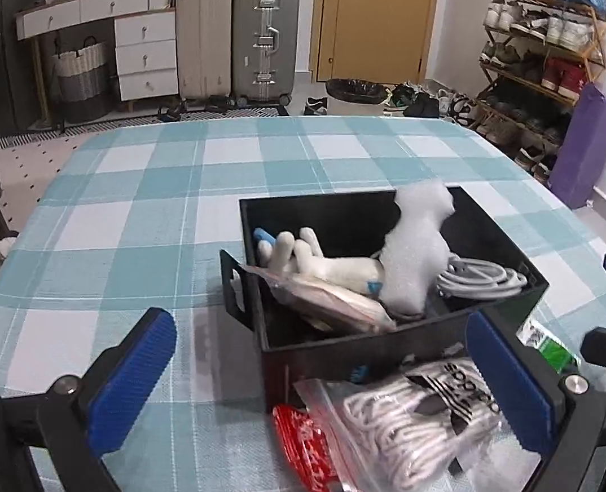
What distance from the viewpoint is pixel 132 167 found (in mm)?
393

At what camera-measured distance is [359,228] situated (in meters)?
0.25

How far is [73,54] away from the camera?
133.2 cm

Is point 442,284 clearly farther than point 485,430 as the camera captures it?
Yes

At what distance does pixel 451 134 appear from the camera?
54.4 centimetres

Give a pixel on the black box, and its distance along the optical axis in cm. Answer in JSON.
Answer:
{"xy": [398, 345], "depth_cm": 15.9}

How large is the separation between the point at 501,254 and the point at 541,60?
1584mm

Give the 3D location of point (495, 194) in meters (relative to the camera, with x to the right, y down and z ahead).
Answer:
(0.249, -0.062, 0.398)

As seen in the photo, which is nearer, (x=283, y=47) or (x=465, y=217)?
(x=465, y=217)

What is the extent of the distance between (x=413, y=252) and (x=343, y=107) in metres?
1.14

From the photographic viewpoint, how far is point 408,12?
6.433ft

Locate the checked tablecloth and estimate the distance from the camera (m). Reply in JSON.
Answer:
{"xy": [144, 196], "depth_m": 0.347}

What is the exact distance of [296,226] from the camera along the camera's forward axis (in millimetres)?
242

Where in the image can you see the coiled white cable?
(482,275)

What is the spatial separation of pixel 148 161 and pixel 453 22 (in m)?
2.41

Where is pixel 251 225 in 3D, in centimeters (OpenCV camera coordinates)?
(-3.5, -1.3, 23.3)

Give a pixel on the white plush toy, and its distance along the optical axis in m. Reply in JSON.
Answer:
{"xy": [324, 266], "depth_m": 0.225}

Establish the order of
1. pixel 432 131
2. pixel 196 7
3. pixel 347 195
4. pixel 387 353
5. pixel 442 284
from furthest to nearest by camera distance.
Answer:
pixel 196 7 → pixel 432 131 → pixel 347 195 → pixel 442 284 → pixel 387 353

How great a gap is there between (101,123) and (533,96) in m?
2.28

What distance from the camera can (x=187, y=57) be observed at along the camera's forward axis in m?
1.55

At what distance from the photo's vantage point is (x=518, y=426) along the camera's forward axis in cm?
6.8
